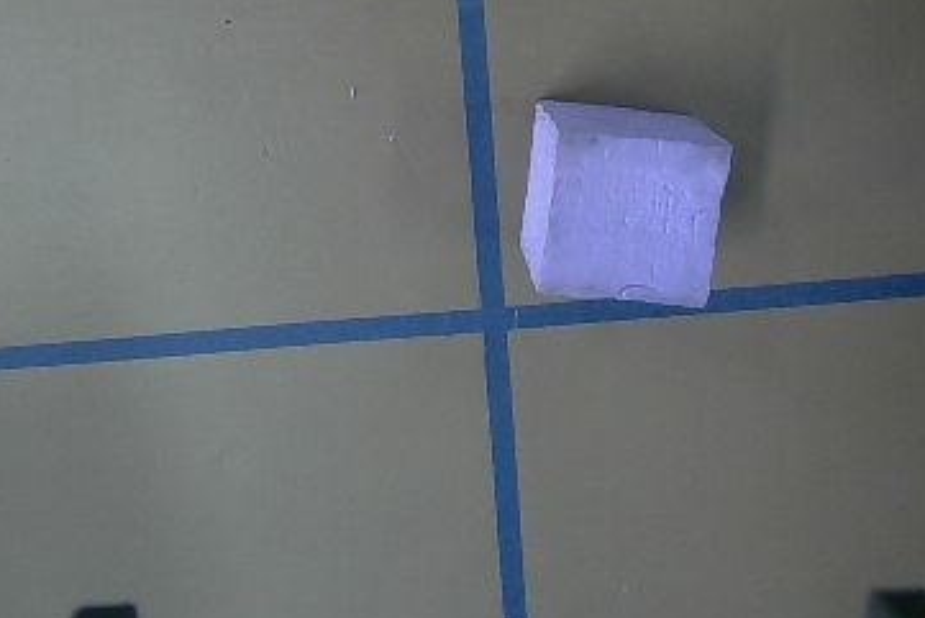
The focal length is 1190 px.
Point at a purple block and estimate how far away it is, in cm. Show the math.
Pixel: (623, 193)
Opposite edges: (528, 195), (719, 216)
Size in pixels = √((719 − 528)² + (216 − 195)²) = 192 px
Actual size ≈ 6.9 cm
Distance from the camera = focal length × actual size ÷ size in pixels = 1190 × 6.9 ÷ 192 = 42.8 cm
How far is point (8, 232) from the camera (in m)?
0.477
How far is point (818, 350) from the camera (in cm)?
48.1
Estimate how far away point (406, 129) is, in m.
0.462
